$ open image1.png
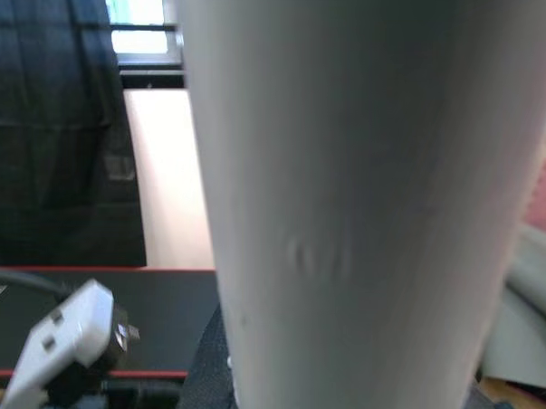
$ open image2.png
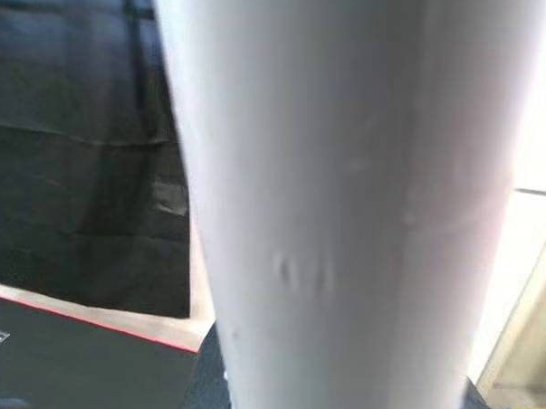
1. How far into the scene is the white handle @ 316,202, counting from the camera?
48 millimeters
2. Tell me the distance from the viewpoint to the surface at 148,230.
779 millimeters
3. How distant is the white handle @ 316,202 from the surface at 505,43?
35 millimeters
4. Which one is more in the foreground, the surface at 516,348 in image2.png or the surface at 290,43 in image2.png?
the surface at 290,43 in image2.png
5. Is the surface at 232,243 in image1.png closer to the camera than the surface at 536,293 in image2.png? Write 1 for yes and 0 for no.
1
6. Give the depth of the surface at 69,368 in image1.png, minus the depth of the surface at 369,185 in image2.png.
118 millimeters
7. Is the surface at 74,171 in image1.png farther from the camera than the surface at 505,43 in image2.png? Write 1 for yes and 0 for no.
1
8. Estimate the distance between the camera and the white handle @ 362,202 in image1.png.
64 millimeters
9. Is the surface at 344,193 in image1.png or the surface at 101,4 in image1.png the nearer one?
the surface at 344,193 in image1.png
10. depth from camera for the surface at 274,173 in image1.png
67 millimeters
